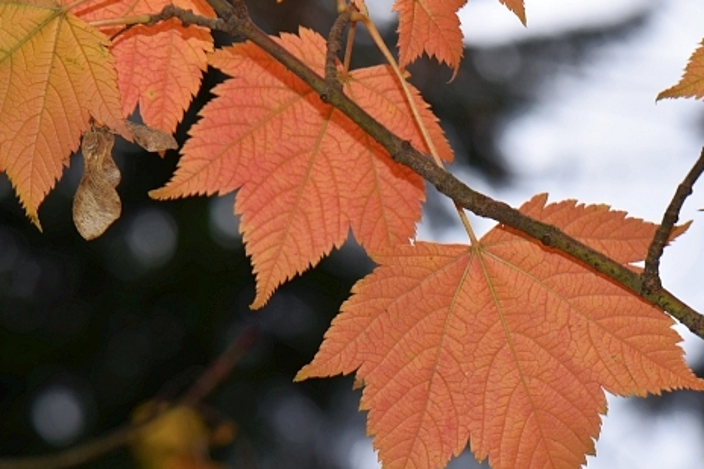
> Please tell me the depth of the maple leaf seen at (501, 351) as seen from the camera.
The depth is 446 mm.
